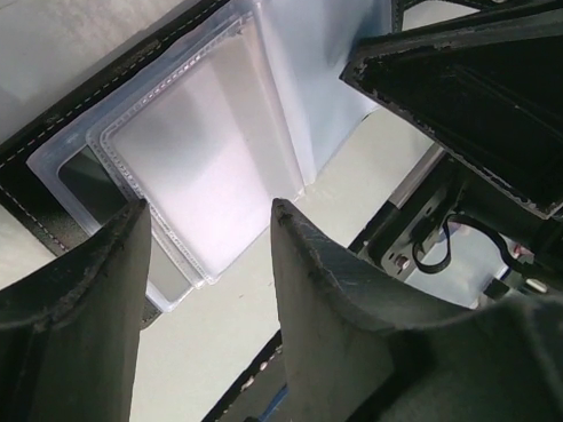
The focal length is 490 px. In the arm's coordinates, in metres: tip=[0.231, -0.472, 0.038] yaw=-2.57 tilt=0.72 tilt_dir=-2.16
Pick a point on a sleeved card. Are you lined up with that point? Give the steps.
Sleeved card: pixel (206, 158)
Where the gripper would land if lowered vertically: (174, 179)
Offset right in the image ~ 0.013 m
Offset up in the image ~ 0.004 m
Image right, in the arm's axes = (cos(yaw), sin(yaw)) = (cos(-2.57), sin(-2.57)) = (-0.841, -0.541)
Image up, in the arm's axes = (-sin(yaw), cos(yaw)) = (0.541, -0.841)
Move = offset right * image right + offset up * image up = 0.013 * (-0.841, -0.541) + 0.004 * (0.541, -0.841) = (-0.009, -0.010) m
Goal = tip + move = (0.231, -0.472) + (-0.009, -0.010) = (0.222, -0.482) m
Distance to move = sqrt((-0.009)**2 + (-0.010)**2) = 0.013 m
Lined up (within 0.02 m)? 0.013 < 0.02, so yes
